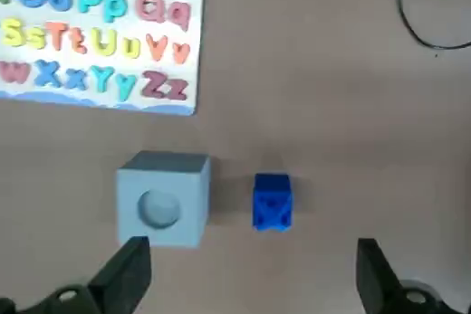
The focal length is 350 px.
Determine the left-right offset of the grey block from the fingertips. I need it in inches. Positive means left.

4.8

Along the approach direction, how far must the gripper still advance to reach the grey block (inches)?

9.3

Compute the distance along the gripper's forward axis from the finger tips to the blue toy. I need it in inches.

9.5

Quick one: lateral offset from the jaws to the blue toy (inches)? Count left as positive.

-0.1

